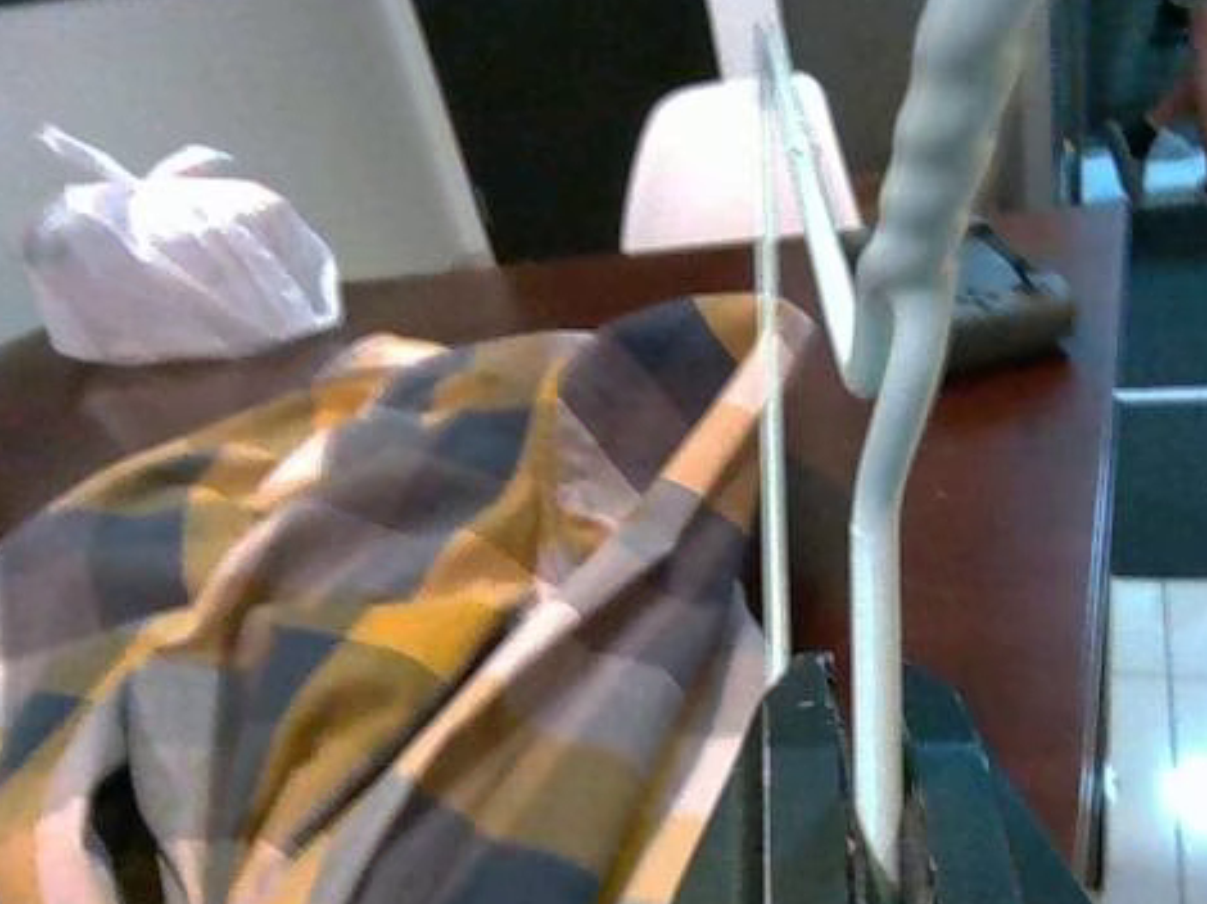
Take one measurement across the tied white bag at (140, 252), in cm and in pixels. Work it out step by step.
Physical size ≈ 24.3 cm
Edges: (27, 237), (338, 279)
Size in pixels = √((338 − 27)² + (279 − 237)²) = 314 px
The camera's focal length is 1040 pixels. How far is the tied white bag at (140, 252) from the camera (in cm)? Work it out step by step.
Distance = focal length × physical size ÷ size in pixels = 1040 × 24.3 ÷ 314 = 80.5 cm
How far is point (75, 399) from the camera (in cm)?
81.2
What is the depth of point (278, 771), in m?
0.260
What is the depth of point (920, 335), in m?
0.079
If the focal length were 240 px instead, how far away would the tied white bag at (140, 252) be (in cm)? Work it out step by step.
Distance = focal length × physical size ÷ size in pixels = 240 × 24.3 ÷ 314 = 18.6 cm
